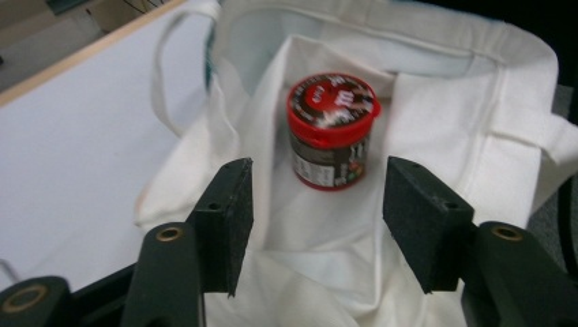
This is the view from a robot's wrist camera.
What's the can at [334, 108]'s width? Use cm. Roughly 5.5 cm.
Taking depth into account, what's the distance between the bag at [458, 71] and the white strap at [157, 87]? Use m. Roughly 0.319 m.
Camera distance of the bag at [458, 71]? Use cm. Roughly 24.6 cm.
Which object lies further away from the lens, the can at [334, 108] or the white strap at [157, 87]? The white strap.
